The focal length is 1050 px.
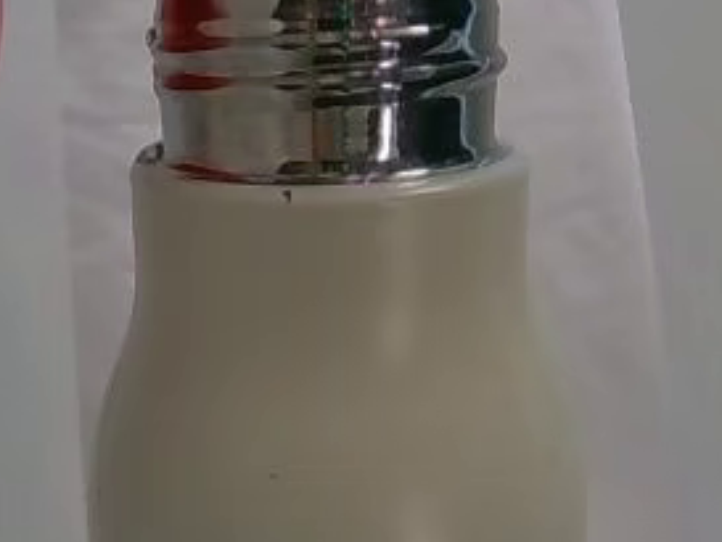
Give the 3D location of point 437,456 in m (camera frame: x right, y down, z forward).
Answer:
(0.009, 0.022, 0.124)

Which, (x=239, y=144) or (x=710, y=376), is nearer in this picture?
(x=239, y=144)

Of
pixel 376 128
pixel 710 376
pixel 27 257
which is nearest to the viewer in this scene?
pixel 376 128

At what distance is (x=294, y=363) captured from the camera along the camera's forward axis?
0.396 ft

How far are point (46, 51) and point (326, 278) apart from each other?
43.4 centimetres

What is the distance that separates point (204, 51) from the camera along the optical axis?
0.119 meters

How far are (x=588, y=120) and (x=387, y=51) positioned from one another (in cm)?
49.8

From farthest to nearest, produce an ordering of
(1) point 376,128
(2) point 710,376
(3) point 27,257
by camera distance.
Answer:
(2) point 710,376 → (3) point 27,257 → (1) point 376,128

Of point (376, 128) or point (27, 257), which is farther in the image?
point (27, 257)

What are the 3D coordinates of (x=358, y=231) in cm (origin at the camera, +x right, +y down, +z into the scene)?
(0.0, -0.4, 11.8)

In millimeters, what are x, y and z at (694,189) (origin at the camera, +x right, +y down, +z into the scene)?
(234, -56, 763)

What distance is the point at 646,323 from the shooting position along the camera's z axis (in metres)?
0.569

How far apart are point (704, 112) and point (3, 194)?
0.520 m

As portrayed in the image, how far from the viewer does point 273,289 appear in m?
0.120

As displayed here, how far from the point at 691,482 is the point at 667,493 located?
0.240m

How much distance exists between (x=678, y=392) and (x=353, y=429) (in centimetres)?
69.2

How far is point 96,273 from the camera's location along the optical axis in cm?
56.9

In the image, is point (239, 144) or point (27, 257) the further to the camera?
point (27, 257)

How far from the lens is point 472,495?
126mm

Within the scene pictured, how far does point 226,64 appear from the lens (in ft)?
0.387

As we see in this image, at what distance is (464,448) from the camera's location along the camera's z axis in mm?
126

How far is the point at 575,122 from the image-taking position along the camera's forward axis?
595 millimetres
